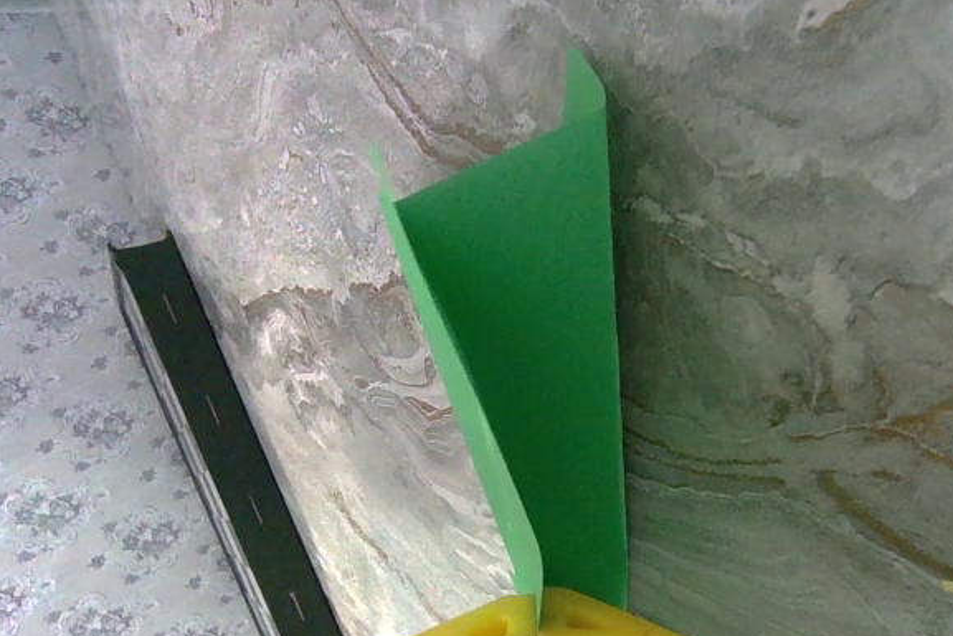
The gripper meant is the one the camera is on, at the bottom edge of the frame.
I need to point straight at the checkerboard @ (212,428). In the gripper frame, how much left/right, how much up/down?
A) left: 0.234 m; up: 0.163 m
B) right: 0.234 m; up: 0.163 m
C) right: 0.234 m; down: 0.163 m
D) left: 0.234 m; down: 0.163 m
D)

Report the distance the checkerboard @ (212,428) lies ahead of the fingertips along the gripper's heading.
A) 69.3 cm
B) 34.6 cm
B)

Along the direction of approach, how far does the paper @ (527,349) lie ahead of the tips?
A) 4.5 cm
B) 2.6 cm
B)

